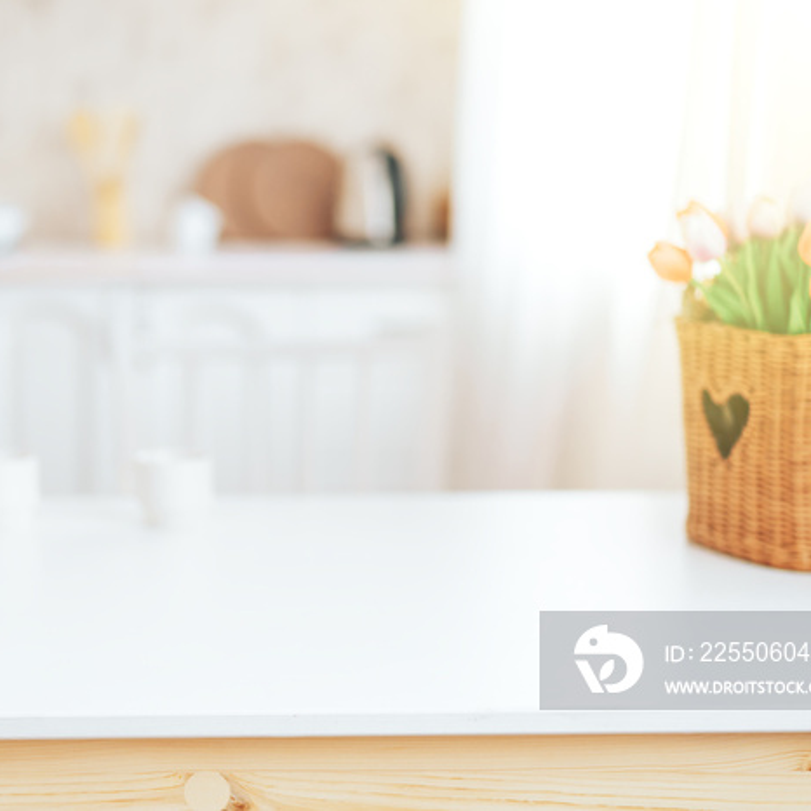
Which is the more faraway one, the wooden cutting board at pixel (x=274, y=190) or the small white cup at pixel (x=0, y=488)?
the wooden cutting board
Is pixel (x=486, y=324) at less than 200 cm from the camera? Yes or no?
no
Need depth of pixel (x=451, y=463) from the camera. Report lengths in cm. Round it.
around 293 cm
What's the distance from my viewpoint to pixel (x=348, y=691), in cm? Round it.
around 166 cm
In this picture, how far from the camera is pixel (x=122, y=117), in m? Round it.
around 3.22 m
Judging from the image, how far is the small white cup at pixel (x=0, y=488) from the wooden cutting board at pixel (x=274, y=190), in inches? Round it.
around 59 in
